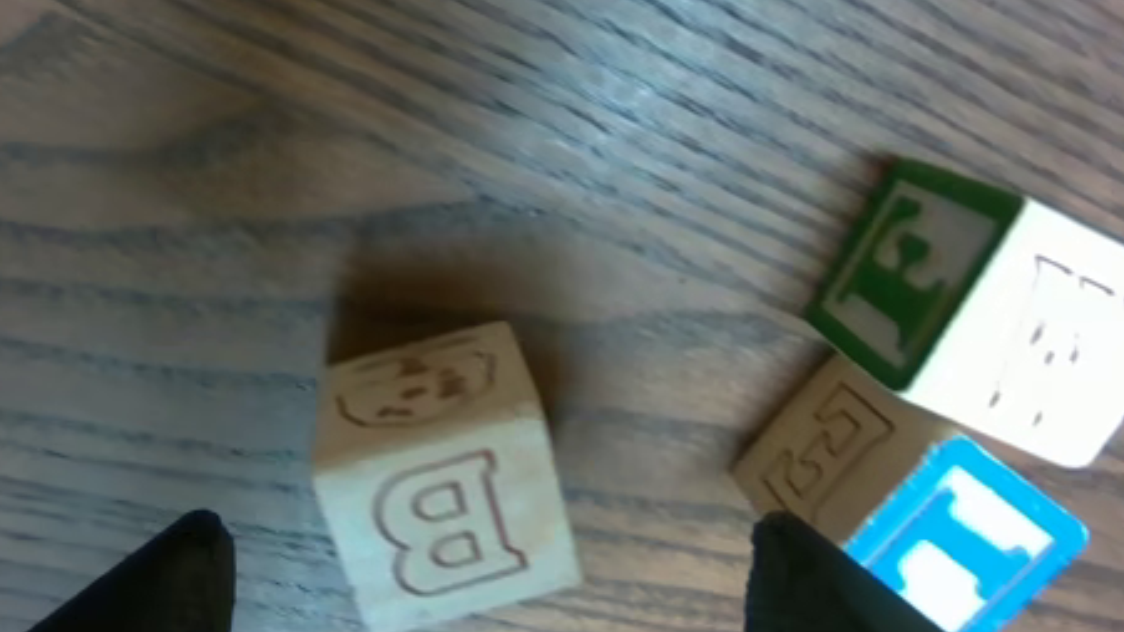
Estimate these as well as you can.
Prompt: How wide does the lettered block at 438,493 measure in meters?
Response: About 0.029 m

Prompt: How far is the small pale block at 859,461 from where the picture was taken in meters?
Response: About 0.115 m

